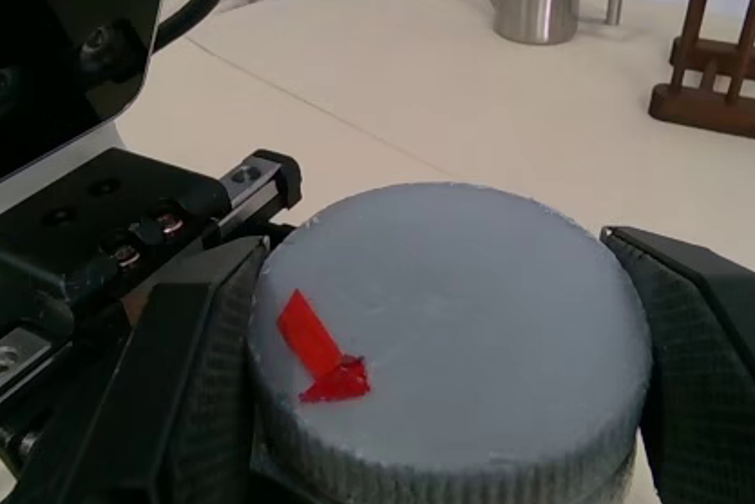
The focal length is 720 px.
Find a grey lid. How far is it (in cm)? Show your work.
Location: (493, 319)
Edge pixels: (252, 356), (649, 356)
Span in pixels = 649 - 252 = 397 px
Physical span ≈ 4.6 cm
Distance from the camera = focal length * physical span / span in pixels = 720 * 4.6 / 397 = 8.3 cm
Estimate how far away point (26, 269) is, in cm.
11.8
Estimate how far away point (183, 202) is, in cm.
13.6
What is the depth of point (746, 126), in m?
0.497
